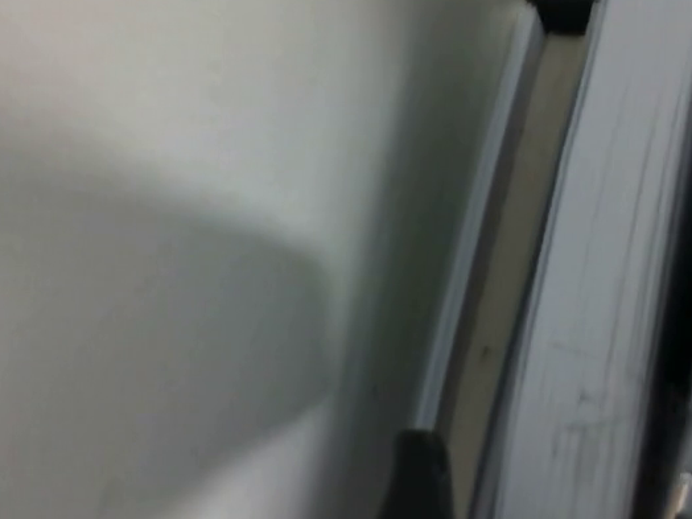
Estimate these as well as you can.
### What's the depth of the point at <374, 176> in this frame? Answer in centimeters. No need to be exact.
14 centimeters from the camera.

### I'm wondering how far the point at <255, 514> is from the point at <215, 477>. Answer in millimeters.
Around 15 millimeters.

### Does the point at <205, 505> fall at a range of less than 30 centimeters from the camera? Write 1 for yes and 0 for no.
1

